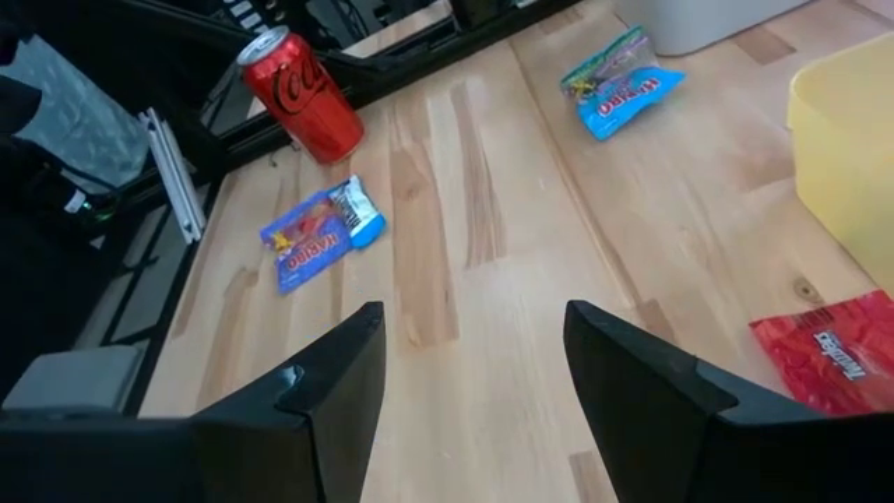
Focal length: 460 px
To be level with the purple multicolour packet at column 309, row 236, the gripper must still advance 0.277 m.
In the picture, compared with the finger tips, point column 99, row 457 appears lower.
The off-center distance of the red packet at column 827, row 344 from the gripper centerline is 0.147 m right.
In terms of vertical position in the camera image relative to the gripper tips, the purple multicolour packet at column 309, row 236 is further up.
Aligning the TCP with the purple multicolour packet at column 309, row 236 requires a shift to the left.
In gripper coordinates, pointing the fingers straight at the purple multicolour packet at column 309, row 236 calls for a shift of 0.129 m left and 0.072 m down.
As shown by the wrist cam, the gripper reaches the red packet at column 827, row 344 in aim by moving down.
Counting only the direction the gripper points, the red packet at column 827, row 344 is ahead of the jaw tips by 0.066 m.
